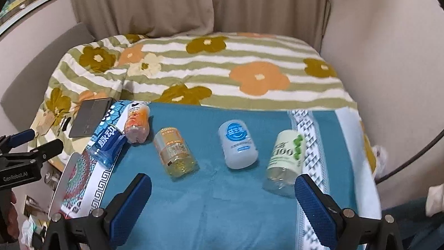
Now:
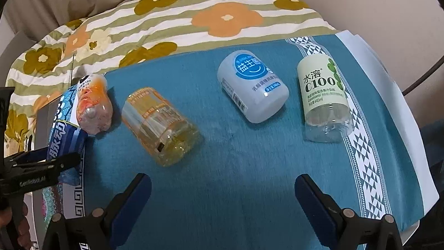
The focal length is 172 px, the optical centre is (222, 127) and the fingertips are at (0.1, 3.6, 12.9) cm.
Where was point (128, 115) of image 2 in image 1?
[158, 140]
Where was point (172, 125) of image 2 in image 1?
[179, 154]
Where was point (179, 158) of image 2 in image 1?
[180, 175]
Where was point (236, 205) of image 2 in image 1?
[199, 211]
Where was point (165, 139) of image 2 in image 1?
[173, 160]
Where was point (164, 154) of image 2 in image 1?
[170, 169]
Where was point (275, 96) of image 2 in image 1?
[243, 154]
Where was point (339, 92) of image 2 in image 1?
[292, 161]
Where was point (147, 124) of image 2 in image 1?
[167, 149]
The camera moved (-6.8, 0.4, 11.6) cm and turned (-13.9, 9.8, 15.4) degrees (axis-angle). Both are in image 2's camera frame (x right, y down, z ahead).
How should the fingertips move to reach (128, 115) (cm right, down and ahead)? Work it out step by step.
In image 1: (158, 140)
Lens distortion: too large to triangulate
Depth ≈ 17.0 cm
Right of the camera ≈ -10.3 cm
Down from the camera ≈ -1.4 cm
From the fingertips = (right, down, depth) − fingertips = (-10.3, -1.4, 17.0) − (0.1, 3.6, 12.9) = (-10.4, -5.0, 4.1) cm
Between the fingers? no
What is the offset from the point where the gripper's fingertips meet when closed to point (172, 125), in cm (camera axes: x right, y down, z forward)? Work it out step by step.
In image 1: (179, 154)
Lens distortion: small
With the camera's turn undone = (179, 154) rotated by (13.9, -9.8, -15.4) degrees = (151, 128)
Parallax in x = 151 − 172 = -21 px
Pixels from centre = 151 − 222 = -71 px
Depth = (focal length × move right − pixels from centre × move ahead) ÷ parallax = (172 × (-6.8) − (-71) × 11.6) ÷ (-21) = (-1169.6 − (-823.6)) ÷ (-21) = -346 ÷ (-21) = 16.5 cm
Right of the camera = (x − centre x) × depth ÷ focal length = (172 − 222) × 16.5 ÷ 172 = -4.8 cm
Down from the camera = (y − centre y) × depth ÷ focal length = (125 − 127) × 16.5 ÷ 172 = -0.2 cm
From the fingertips = (right, down, depth) − fingertips = (-4.8, -0.2, 16.5) − (0.1, 3.6, 12.9) = (-4.9, -3.8, 3.6) cm
Between the fingers? no
